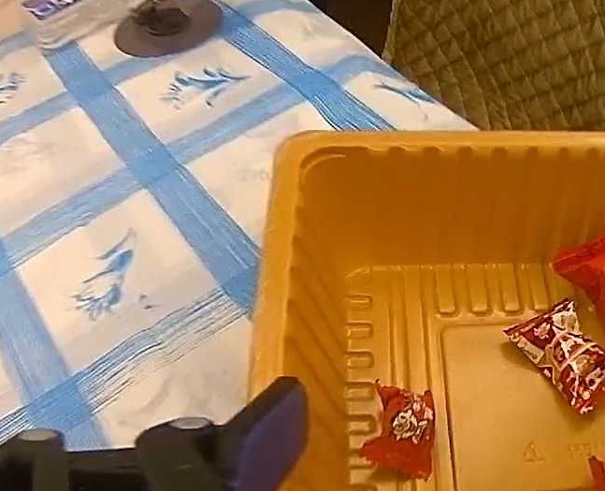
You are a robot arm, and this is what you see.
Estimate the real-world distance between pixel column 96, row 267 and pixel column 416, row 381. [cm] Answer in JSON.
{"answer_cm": 17.6}
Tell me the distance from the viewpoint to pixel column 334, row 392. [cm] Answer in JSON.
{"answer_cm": 28.4}
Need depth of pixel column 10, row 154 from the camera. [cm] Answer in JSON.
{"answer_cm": 43.0}
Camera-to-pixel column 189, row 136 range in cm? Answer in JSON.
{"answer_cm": 42.4}
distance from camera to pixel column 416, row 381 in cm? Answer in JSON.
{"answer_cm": 29.8}
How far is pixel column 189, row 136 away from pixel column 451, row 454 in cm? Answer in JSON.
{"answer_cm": 25.0}
